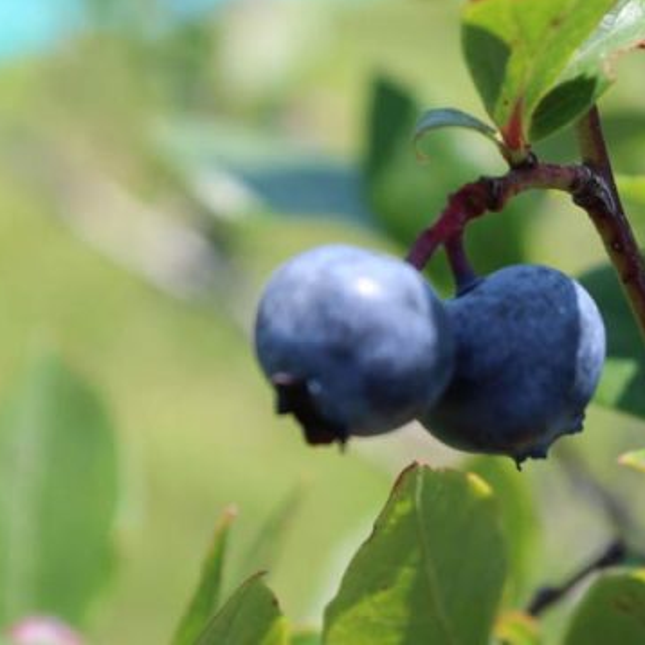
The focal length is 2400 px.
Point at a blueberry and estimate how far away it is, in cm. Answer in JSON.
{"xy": [352, 343], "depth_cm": 16.8}
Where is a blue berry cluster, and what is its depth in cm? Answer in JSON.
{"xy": [427, 350], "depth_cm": 16.9}
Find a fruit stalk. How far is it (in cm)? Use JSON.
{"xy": [642, 301], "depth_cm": 19.1}
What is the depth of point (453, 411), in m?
0.176
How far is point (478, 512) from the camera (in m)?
0.203
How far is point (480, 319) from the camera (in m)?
0.175
